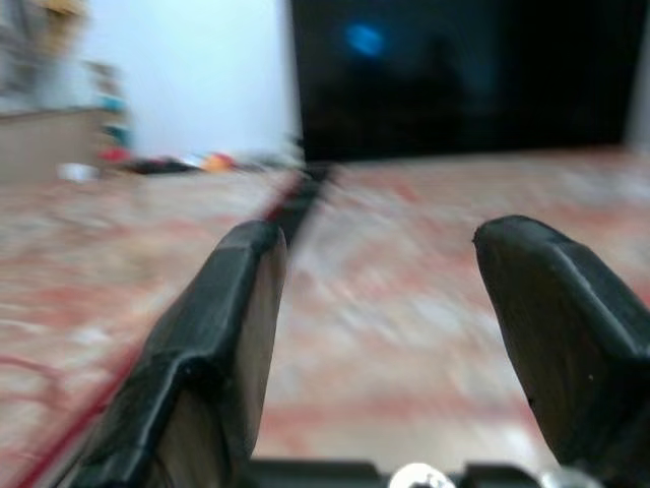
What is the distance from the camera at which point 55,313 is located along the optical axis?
1.401ft

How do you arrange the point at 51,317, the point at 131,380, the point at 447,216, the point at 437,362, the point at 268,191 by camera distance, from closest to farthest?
the point at 131,380
the point at 437,362
the point at 51,317
the point at 447,216
the point at 268,191

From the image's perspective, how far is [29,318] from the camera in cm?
42.0

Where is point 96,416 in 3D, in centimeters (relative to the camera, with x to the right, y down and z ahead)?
(-16.3, 12.6, 29.1)

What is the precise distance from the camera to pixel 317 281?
457 millimetres

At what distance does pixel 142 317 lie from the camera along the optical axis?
0.409 meters

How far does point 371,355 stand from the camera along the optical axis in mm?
333

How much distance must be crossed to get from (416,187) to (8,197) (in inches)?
37.31

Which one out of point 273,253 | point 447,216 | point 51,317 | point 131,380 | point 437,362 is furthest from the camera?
point 447,216

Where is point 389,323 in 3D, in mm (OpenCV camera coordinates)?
(58, 76, 371)

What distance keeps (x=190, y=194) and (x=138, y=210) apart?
10.9cm

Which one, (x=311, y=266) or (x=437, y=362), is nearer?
(x=437, y=362)

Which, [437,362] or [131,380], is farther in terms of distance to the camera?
[437,362]

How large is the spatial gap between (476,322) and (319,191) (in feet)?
1.694

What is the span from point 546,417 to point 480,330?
11.54 inches

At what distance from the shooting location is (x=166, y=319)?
63mm

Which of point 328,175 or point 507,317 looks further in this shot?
point 328,175

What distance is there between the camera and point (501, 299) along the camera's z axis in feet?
0.298

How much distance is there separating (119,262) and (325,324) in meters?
0.326

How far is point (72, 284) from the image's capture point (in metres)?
0.496

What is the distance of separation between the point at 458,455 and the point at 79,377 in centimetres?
28.7

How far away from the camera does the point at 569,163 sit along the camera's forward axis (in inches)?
35.50

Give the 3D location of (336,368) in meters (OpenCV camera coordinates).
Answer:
(0.009, 0.101, 0.322)
